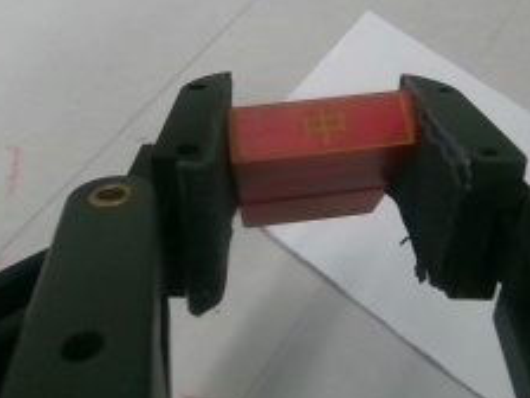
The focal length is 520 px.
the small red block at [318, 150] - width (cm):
3.4
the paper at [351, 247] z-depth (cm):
17.8
